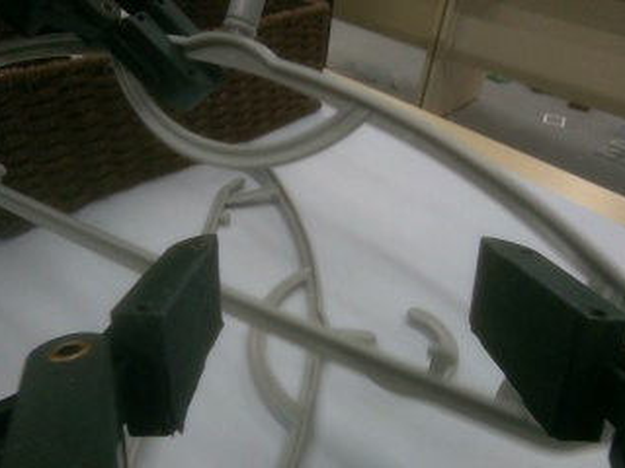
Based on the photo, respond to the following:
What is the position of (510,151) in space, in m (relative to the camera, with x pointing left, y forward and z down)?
(-0.248, 0.532, -0.104)

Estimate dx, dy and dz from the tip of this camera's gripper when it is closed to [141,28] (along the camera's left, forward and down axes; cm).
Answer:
(7.7, 5.8, -9.0)

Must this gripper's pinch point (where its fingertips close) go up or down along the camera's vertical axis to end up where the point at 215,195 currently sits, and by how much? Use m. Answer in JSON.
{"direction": "up", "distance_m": 0.041}

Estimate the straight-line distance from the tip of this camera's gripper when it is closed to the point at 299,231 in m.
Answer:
0.243

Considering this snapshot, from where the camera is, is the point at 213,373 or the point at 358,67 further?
the point at 358,67

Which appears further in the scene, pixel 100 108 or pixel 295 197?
pixel 295 197

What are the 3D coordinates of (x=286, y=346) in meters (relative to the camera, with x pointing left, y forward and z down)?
(0.017, 0.278, 0.074)

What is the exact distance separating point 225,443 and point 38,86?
272 mm

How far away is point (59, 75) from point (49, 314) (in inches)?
6.72

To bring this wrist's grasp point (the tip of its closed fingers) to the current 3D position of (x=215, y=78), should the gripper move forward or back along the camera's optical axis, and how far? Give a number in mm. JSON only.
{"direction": "forward", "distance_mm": 79}

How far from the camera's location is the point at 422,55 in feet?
8.127

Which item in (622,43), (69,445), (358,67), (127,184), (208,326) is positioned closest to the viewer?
(69,445)

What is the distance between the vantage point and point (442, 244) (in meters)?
0.363

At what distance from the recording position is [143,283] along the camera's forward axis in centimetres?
7.7

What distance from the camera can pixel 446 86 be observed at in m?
1.881

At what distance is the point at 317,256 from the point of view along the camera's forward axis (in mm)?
342

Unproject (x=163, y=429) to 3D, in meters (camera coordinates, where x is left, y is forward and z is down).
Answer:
(0.025, 0.071, 0.033)

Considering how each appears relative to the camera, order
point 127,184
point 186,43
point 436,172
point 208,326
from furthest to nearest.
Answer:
point 436,172 → point 127,184 → point 186,43 → point 208,326

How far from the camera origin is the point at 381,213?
15.34 inches

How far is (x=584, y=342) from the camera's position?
0.067 meters

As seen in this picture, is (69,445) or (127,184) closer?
(69,445)

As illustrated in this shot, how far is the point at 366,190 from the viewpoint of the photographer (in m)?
0.416

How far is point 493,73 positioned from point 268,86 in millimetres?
1408

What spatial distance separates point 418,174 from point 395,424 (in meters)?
0.271

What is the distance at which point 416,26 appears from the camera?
5.530 ft

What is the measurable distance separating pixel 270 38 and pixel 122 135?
17.7 cm

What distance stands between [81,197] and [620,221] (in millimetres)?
518
